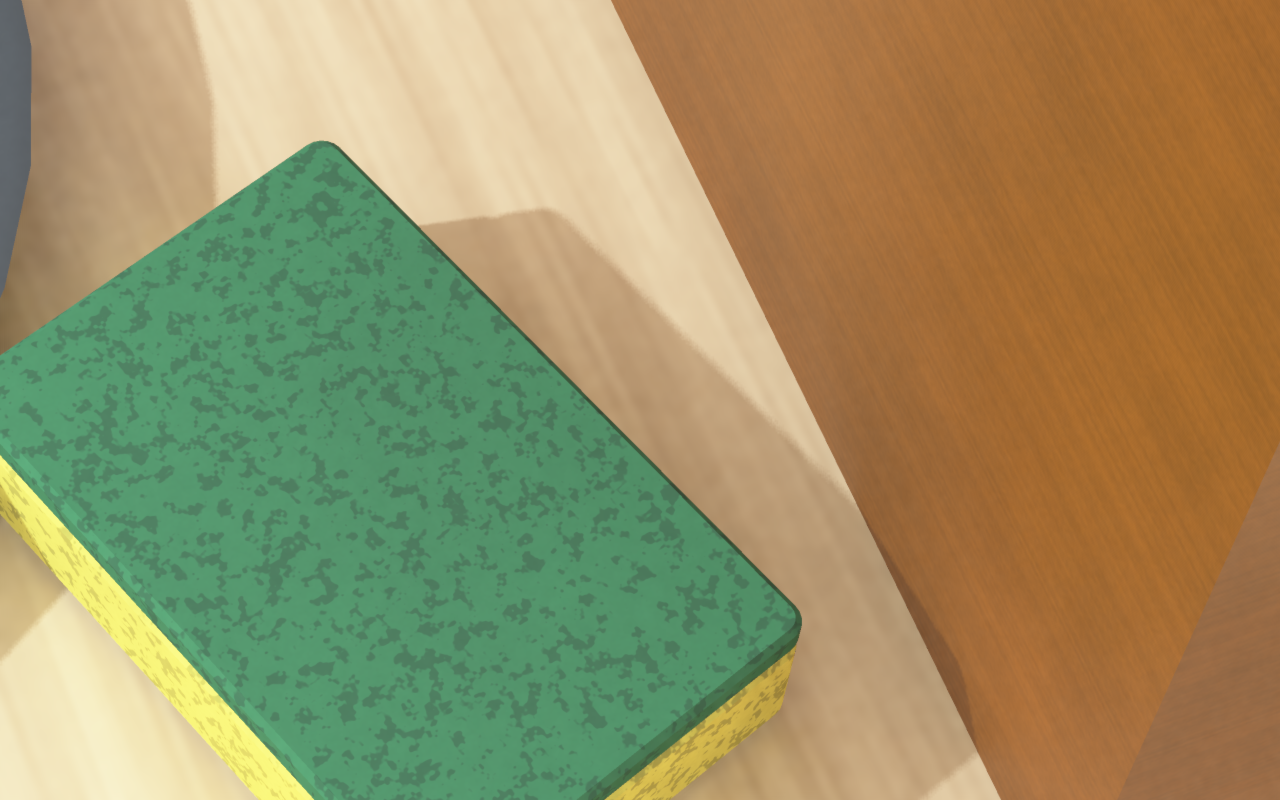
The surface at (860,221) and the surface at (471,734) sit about 0.088 meters from each other.
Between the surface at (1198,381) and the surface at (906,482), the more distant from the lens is the surface at (906,482).
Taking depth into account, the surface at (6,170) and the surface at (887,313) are 0.132 meters apart.
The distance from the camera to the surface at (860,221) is 0.519 meters.
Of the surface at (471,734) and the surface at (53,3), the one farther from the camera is the surface at (53,3).
